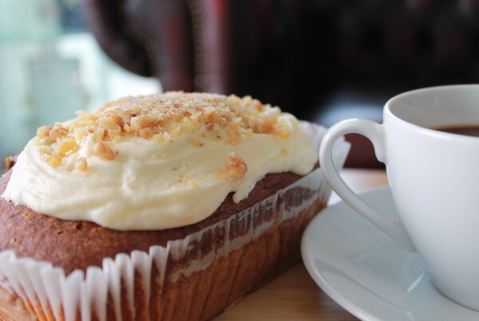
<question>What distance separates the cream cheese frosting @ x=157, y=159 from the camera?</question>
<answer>The depth is 28.4 cm.</answer>
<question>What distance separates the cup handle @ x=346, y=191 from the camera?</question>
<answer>The depth is 31.1 cm.</answer>
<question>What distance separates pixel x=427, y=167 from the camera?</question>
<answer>The depth is 27.8 cm.</answer>
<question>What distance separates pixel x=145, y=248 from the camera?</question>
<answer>The depth is 27.2 cm.</answer>
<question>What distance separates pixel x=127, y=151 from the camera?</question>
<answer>The depth is 28.5 cm.</answer>
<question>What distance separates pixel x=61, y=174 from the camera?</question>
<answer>The depth is 28.2 cm.</answer>
